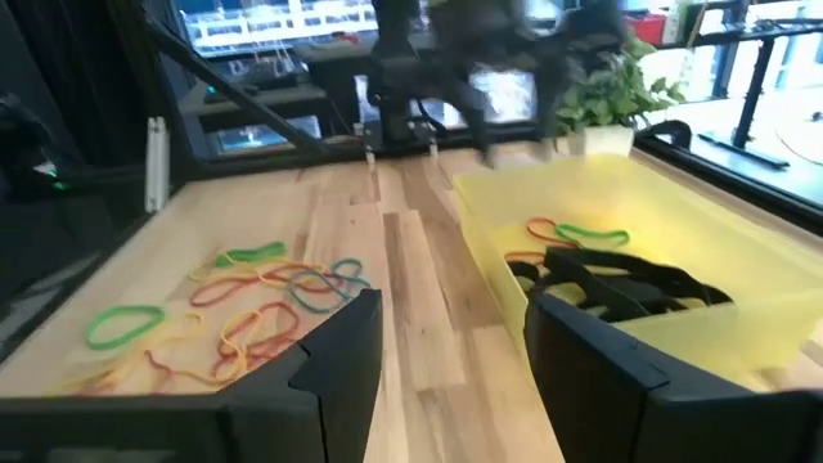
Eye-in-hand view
> Does the end effector need a leftward or rightward shift to align with the yellow bin at pixel (x=596, y=192)?
[A] right [B] left
A
